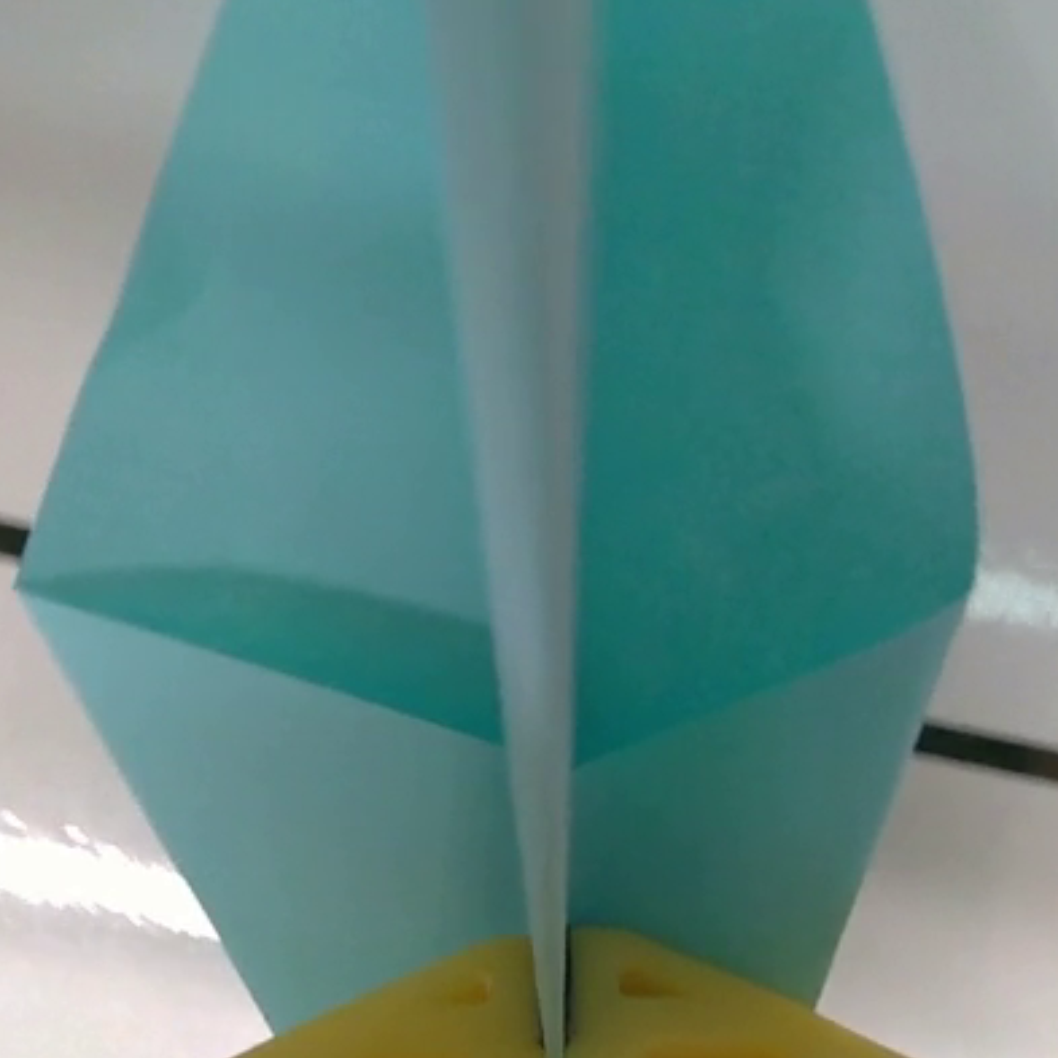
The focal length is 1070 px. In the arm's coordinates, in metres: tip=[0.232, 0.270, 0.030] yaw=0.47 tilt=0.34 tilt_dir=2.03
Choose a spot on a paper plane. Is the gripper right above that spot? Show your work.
Paper plane: pixel (749, 429)
Going straight down, the gripper lands at: (552, 891)
Gap right in the picture: about 0.020 m
Gap up in the picture: about 0.048 m
Picture right, in the arm's axes = (cos(yaw), sin(yaw)) = (cos(0.47), sin(0.47)) = (0.892, 0.453)
Picture up, in the arm's axes = (-sin(yaw), cos(yaw)) = (-0.453, 0.892)
Move = gap right * picture right + gap up * picture up = 0.020 * (0.892, 0.453) + 0.048 * (-0.453, 0.892) = (-0.004, 0.052) m
New position = tip + move = (0.232, 0.270) + (-0.004, 0.052) = (0.228, 0.322) m
Distance to move = sqrt((-0.004)^2 + 0.052^2) = 0.052 m
Lined up (within 0.02 m)? 0.052 >= 0.02, so no
